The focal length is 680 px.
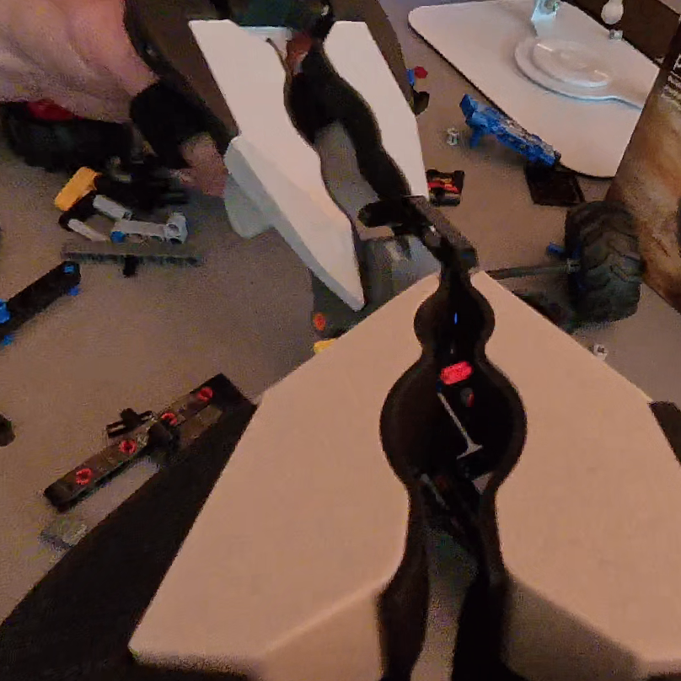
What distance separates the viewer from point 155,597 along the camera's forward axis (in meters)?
0.073

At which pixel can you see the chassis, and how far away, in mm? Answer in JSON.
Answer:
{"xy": [417, 217], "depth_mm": 197}

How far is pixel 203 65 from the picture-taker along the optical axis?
0.218 m

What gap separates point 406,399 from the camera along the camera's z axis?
0.098 metres

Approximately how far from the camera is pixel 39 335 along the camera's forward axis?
291mm

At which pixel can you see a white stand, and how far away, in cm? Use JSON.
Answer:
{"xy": [549, 56], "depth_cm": 46.6}

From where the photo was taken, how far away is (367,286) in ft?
0.732

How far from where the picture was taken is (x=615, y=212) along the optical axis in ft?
0.922
